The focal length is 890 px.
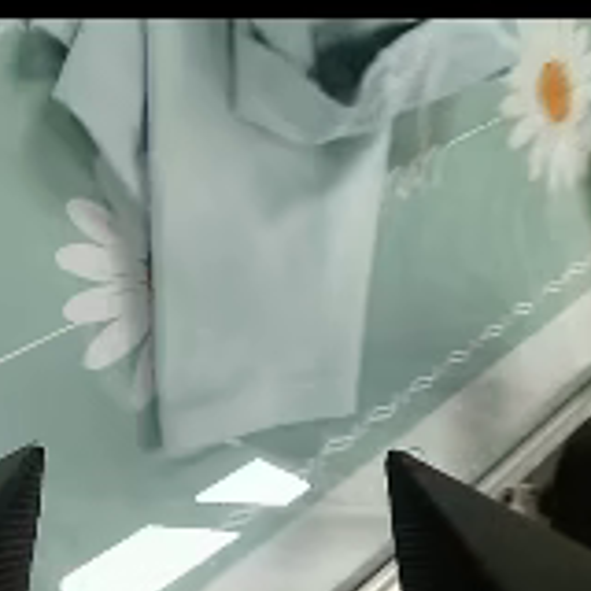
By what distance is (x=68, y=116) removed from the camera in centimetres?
34.2

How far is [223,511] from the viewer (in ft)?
1.281

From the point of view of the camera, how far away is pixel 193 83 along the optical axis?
1.246 ft

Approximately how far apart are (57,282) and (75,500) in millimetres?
85

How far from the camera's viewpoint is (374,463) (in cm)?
46.1

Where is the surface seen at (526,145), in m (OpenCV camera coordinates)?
(0.143, -0.093, 0.572)

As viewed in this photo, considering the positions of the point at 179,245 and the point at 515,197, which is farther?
the point at 515,197

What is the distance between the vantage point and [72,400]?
338 millimetres

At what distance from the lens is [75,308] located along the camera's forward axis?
0.341 metres

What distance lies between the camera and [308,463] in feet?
1.403

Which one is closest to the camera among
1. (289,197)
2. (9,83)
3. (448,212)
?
(9,83)

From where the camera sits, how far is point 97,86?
346 mm

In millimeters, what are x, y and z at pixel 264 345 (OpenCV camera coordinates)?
(-14, 22, 393)

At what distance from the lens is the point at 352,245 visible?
43.0 cm

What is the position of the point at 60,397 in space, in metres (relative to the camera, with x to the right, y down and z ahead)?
(-0.090, 0.039, 0.335)

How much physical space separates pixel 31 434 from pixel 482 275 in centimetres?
29.9

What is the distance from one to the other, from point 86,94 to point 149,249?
66mm

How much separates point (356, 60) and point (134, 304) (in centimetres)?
17.3

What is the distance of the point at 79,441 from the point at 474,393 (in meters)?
0.262

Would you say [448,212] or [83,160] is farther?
[448,212]

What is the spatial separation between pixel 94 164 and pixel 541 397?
34.3 cm

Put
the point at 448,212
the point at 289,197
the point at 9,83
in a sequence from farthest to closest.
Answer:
the point at 448,212, the point at 289,197, the point at 9,83

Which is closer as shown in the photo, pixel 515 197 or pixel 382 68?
pixel 382 68
